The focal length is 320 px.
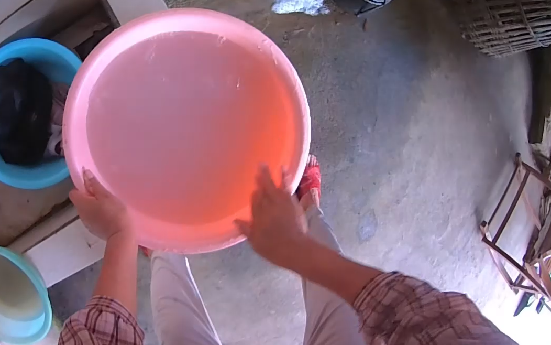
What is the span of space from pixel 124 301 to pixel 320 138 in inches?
35.00

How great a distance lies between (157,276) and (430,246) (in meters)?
1.28

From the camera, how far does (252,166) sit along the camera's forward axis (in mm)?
544

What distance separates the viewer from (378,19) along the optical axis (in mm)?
1159

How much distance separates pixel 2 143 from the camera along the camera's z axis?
0.56 m

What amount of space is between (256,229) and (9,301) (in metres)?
0.61

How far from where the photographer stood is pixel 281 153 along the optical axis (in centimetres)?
55.6

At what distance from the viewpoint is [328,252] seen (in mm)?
465

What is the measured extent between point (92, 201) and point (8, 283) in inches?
16.23

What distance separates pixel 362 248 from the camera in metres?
1.27

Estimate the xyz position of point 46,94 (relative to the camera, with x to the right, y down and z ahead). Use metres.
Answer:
(-0.531, -0.187, 0.605)

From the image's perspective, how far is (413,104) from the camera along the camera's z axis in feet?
4.07

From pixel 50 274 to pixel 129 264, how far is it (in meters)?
0.35

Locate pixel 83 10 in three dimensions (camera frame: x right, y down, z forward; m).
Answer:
(-0.455, -0.411, 0.622)

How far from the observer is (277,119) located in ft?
1.80

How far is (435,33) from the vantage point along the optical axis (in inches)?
50.86

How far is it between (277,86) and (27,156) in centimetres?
61.4

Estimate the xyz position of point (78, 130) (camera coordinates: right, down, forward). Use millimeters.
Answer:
(-300, -65, 428)
